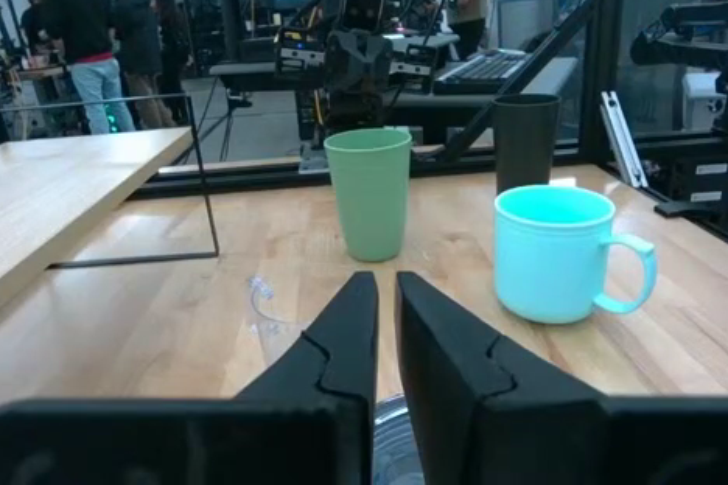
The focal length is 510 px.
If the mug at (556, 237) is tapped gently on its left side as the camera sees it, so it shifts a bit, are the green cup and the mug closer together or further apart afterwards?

further apart

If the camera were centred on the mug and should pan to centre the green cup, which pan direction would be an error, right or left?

right

